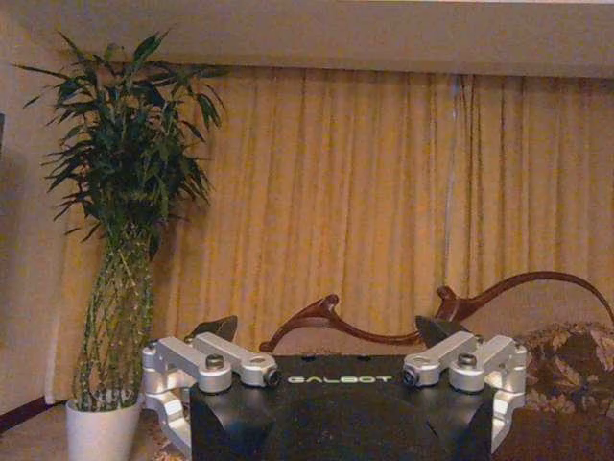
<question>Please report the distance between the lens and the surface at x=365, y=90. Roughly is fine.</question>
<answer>2.5 meters</answer>
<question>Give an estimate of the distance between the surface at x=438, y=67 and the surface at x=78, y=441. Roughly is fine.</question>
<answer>2.8 meters</answer>
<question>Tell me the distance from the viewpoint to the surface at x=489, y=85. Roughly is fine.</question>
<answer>2.5 meters</answer>
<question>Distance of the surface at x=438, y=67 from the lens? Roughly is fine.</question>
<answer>2.4 meters</answer>
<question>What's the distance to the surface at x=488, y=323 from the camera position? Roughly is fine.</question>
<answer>1.8 meters</answer>
